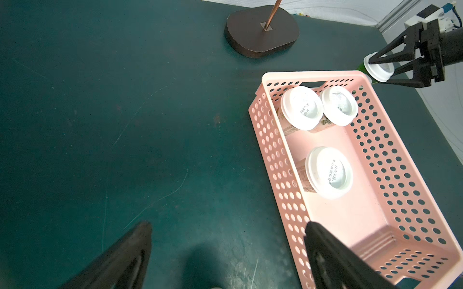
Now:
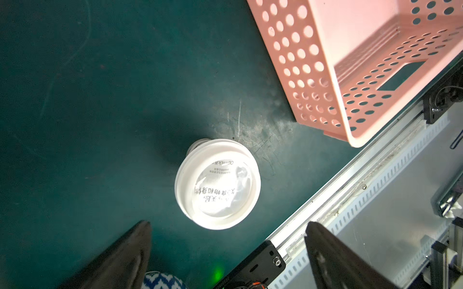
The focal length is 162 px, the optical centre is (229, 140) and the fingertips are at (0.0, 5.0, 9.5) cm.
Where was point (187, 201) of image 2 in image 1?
out of view
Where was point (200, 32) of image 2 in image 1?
[240, 201]
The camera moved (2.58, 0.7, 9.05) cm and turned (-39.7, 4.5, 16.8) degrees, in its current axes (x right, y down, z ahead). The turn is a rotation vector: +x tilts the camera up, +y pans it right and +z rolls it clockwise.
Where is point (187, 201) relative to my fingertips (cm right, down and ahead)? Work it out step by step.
Same point in image 1: out of view, so can't triangulate
Depth by eye ≈ 12.0 cm
Right of the camera ≈ -3.1 cm
Down from the camera ≈ 4.2 cm
Offset = (right, down, depth) − fingertips = (-3.1, 4.2, 12.0) − (0.0, 5.0, 9.5) = (-3.1, -0.8, 2.5) cm
Between the fingers? no
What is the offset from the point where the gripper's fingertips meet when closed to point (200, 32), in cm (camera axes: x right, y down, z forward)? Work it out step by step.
Same point in image 1: (240, 201)
Lens distortion: small, but non-square pixels can throw off triangulation
Depth by eye ≈ 16.9 cm
Right of the camera ≈ -3.0 cm
Down from the camera ≈ -10.5 cm
Offset = (right, down, depth) − fingertips = (-3.0, -10.5, 16.9) − (0.0, 5.0, 9.5) = (-3.0, -15.5, 7.4) cm
Between the fingers? no
